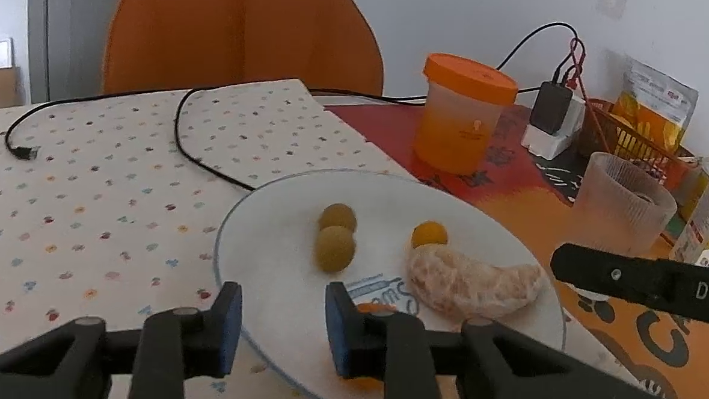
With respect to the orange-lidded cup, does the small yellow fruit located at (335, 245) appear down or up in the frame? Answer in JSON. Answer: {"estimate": "down"}
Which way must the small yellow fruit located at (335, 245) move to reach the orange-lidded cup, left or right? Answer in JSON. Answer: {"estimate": "right"}
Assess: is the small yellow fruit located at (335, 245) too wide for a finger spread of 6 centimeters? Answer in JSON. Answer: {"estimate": false}
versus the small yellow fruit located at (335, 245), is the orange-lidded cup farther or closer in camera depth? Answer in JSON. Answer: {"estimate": "farther"}
